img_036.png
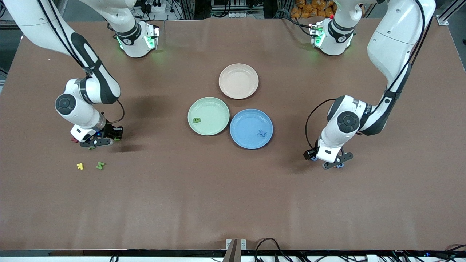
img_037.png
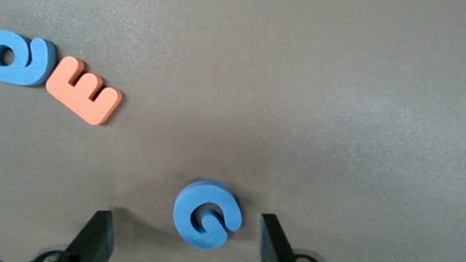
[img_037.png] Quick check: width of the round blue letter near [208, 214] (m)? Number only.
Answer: 0.032
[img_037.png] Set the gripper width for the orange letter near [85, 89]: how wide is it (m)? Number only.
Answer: 0.020
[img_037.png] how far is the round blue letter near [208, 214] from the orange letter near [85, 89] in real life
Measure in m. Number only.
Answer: 0.083
